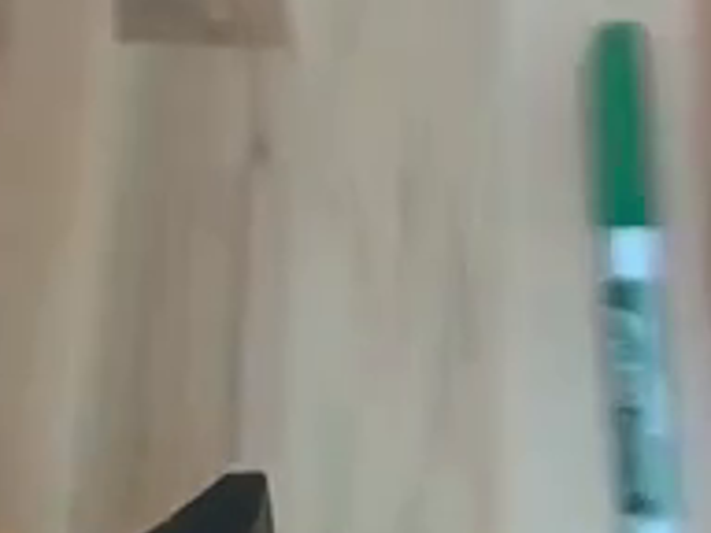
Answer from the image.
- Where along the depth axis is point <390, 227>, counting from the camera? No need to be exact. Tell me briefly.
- 26 cm or so.
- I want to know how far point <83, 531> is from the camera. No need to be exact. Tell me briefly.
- Roughly 25 cm.
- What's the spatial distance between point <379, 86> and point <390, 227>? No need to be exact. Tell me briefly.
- About 3 cm, straight-line.
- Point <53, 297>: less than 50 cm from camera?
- Yes.
